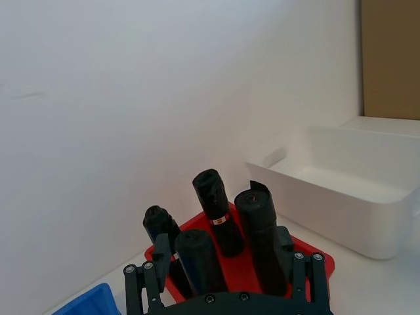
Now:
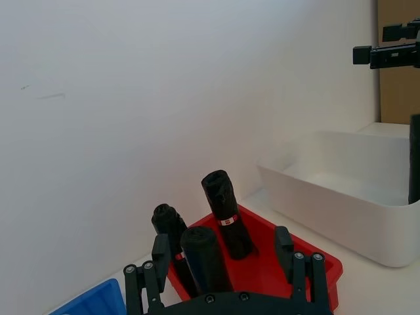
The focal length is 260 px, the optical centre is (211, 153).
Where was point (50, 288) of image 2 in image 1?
[38, 295]
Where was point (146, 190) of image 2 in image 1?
[134, 190]
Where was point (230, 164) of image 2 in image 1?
[219, 161]
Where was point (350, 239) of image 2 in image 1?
[339, 234]
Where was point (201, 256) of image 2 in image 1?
[196, 259]
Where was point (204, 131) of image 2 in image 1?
[192, 129]
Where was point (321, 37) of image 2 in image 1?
[307, 32]
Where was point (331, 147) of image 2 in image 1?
[318, 143]
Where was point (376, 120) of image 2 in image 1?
[360, 114]
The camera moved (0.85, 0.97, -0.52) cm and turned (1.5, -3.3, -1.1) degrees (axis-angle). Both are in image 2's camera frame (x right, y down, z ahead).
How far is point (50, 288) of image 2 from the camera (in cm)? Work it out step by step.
Match in image 1: (38, 295)
Lens distortion: small
Without the rotation = (38, 295) rotated by (-1.5, 3.3, 1.1) degrees = (54, 295)
Parallax in y = 295 − 288 = 7 px, too small to triangulate
Depth by eye ≈ 45.5 cm
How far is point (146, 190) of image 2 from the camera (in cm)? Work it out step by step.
Match in image 1: (134, 190)
Lens distortion: small
Without the rotation = (134, 190) rotated by (-1.5, 3.3, 1.1) degrees = (149, 195)
Parallax in y = 195 − 190 = 5 px, too small to triangulate
Depth by eye ≈ 51.1 cm
